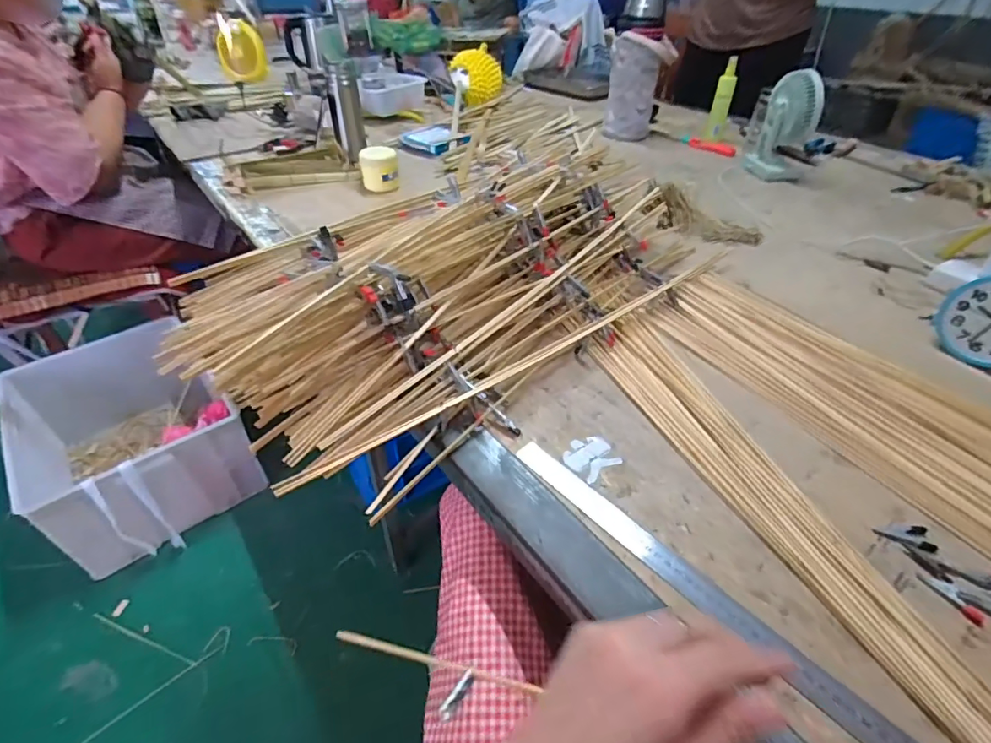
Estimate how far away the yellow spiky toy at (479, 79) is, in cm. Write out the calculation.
Endpoints: (464, 49), (487, 102)
Real size ≈ 19.8 cm
Size in pixels = √((487 − 464)² + (102 − 49)²) = 58 px
Focal length ≈ 480 px
Distance from the camera = focal length × real size ÷ size in pixels = 480 × 19.8 ÷ 58 = 163.9 cm
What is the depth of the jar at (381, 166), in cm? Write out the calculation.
Endpoints: (378, 145), (378, 193)
Real size ≈ 10.7 cm
Size in pixels = 193 − 145 = 48 px
Distance from the camera = focal length × real size ÷ size in pixels = 480 × 10.7 ÷ 48 = 107.0 cm
